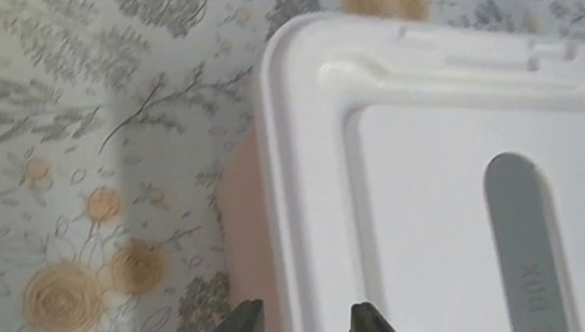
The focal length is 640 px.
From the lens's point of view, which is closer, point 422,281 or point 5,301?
point 422,281

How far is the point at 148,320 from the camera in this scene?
342 mm

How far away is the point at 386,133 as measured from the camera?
24.9 cm

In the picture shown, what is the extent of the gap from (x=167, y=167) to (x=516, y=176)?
197mm

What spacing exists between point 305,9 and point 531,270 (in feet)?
0.837

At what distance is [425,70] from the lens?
0.266 meters

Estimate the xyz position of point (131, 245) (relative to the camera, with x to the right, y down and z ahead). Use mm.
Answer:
(-88, 45, 351)

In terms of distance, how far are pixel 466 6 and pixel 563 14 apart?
0.357ft

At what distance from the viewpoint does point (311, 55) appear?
24.8 cm

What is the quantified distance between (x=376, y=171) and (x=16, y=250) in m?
0.198

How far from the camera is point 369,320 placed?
0.124 m

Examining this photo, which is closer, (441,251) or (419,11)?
(441,251)

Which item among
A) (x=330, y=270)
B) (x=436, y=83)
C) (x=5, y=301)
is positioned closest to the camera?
(x=330, y=270)

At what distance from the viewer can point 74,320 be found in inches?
12.89

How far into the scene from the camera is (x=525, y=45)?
298 millimetres

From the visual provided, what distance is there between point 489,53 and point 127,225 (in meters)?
0.209

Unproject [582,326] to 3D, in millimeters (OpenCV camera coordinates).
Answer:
(125, 69, 261)

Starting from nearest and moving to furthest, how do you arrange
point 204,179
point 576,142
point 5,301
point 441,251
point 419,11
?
point 441,251 < point 576,142 < point 5,301 < point 204,179 < point 419,11

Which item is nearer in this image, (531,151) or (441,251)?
(441,251)

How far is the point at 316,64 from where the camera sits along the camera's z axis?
0.813 ft

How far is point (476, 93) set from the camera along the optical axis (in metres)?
0.277

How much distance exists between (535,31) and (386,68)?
0.331 m

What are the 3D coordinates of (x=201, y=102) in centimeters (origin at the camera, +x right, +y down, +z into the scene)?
(-5.5, -3.7, 39.3)
